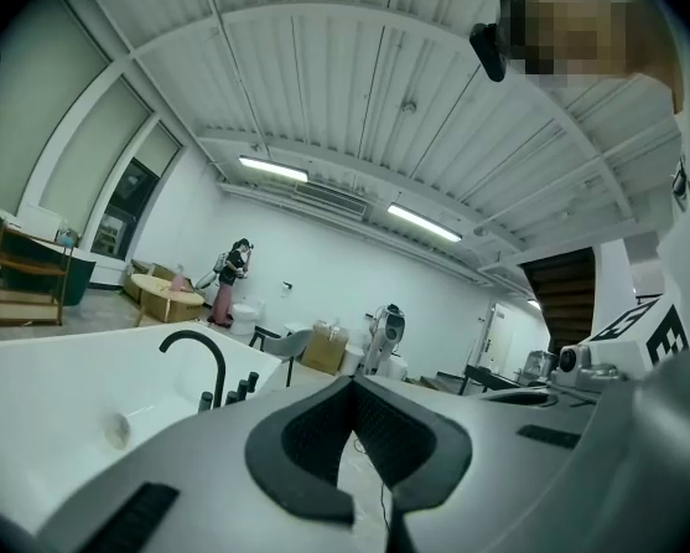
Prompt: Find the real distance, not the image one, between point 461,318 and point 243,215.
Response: 5.22 meters.

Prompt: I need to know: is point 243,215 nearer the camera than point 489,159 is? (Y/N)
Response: N.

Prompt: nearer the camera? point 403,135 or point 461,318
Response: Point 403,135.

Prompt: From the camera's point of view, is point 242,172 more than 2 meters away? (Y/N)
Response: Y.

